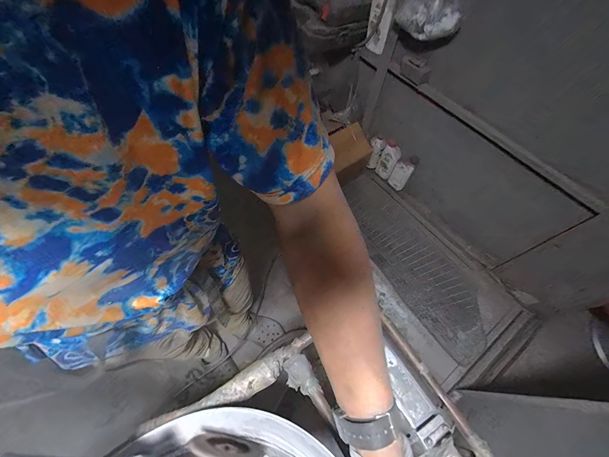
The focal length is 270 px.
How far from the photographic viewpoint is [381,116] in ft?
4.668

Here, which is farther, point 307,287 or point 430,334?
point 430,334

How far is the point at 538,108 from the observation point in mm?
748

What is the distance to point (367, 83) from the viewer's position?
133.7 cm

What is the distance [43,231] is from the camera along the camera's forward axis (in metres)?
0.165

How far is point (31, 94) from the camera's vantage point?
0.377 feet

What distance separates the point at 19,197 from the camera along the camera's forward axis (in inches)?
5.55

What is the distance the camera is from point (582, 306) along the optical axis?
112.0 centimetres

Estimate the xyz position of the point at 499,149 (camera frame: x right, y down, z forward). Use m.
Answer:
(0.726, -0.294, 1.021)

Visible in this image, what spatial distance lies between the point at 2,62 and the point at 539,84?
0.972m

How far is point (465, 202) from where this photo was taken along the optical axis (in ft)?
4.399

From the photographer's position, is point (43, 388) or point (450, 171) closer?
point (43, 388)

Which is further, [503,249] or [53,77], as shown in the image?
[503,249]

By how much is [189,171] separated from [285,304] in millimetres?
1113

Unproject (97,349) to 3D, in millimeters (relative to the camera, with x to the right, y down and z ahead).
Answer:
(-337, 196, 445)

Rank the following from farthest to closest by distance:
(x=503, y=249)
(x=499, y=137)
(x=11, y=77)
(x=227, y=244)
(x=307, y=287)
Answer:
(x=503, y=249), (x=499, y=137), (x=227, y=244), (x=307, y=287), (x=11, y=77)

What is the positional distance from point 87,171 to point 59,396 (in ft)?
4.299

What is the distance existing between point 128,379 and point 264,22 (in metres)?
1.410

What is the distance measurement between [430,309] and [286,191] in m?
1.316

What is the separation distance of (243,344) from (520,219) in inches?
52.07

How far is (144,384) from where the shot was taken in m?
1.128

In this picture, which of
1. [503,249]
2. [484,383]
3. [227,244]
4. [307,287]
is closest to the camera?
[307,287]

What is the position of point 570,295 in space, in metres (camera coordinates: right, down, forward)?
(1.108, 0.278, 1.141)
